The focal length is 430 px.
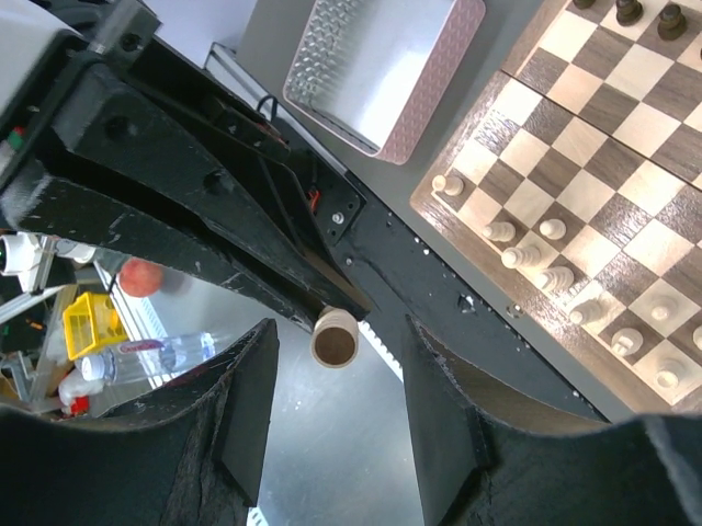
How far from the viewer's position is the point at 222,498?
3.16 inches

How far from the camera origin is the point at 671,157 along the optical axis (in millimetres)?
291

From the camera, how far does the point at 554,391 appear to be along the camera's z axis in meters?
0.37

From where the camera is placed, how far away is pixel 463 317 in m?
0.42

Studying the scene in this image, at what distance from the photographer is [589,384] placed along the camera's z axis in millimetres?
350

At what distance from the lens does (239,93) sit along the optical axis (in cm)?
63.5

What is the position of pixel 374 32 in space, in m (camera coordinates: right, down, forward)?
(0.027, -0.265, 0.483)

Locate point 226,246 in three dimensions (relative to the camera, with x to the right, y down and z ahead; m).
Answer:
(-0.046, -0.008, 0.157)

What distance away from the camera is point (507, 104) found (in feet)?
1.19

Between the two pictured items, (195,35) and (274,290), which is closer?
(274,290)

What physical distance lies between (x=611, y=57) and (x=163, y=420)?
37.6 centimetres

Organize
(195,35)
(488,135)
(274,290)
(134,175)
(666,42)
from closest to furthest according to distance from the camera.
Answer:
1. (134,175)
2. (274,290)
3. (666,42)
4. (488,135)
5. (195,35)

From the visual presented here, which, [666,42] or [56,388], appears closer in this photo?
[666,42]

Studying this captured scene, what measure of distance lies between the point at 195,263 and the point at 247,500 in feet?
0.27

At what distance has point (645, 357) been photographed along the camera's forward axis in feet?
1.00

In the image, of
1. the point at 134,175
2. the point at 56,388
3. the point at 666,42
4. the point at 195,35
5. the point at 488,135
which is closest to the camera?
the point at 134,175

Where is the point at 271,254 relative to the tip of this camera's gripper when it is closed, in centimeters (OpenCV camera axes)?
(-2.5, -2.4, 0.9)

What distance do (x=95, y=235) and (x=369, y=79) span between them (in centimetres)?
42.0

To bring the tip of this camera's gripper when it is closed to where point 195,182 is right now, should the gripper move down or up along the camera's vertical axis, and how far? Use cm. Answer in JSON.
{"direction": "up", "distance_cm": 4.7}

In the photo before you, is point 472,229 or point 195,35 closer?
point 472,229

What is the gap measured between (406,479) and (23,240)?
3.840 feet

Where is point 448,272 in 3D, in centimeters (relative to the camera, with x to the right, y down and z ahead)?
(9.7, 0.6, 42.9)

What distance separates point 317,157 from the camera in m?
0.53

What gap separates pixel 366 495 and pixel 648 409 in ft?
1.05

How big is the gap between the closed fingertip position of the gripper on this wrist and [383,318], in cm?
33.0

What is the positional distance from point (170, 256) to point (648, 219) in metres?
0.31

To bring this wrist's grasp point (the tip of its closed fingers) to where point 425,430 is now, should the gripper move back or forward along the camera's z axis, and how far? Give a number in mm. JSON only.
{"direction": "back", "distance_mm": 43}
